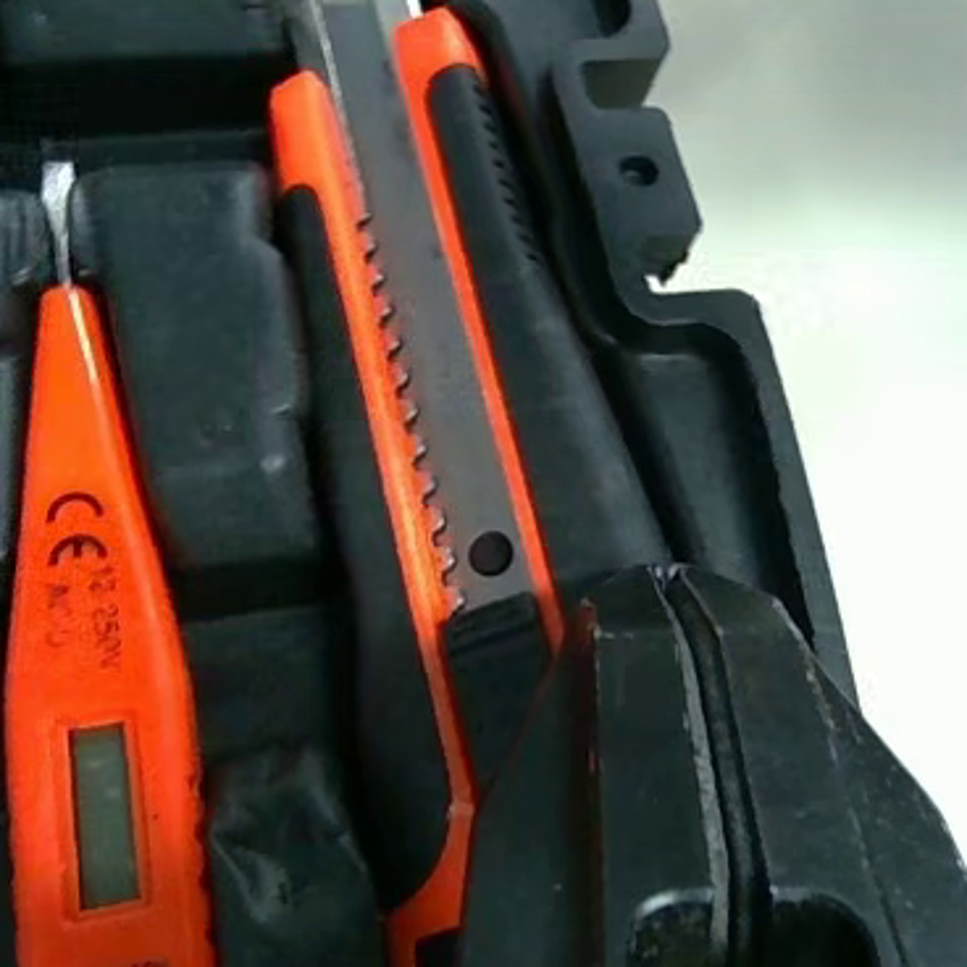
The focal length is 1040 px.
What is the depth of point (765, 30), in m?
0.158
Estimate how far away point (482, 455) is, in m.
0.107
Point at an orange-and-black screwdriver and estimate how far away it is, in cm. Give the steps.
Position in the image: (101, 737)
Opposite edges: (7, 680), (185, 667)
Size in the image = sqrt((185 - 7)**2 + (680 - 667)**2) = 178 px
Real size ~ 1.6 cm
Distance = focal length * real size / size in the image = 1040 * 1.6 / 178 = 9.3 cm
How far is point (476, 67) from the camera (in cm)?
12.6
